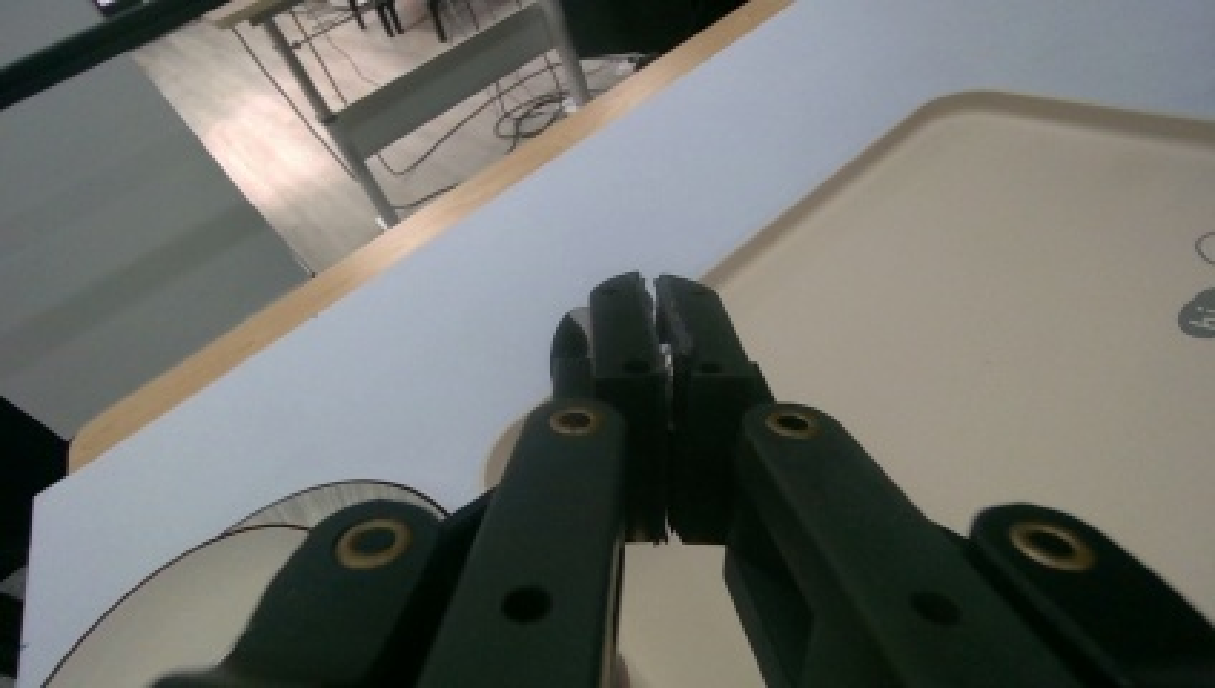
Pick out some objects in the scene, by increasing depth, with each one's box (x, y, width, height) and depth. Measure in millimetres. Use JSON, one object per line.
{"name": "round beige plate", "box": [49, 527, 258, 161], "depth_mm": 212}
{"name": "beige tray", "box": [708, 95, 507, 524], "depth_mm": 283}
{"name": "white metal table frame", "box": [215, 0, 375, 229], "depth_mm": 1737}
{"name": "black cable", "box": [496, 92, 71, 60], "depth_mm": 2358}

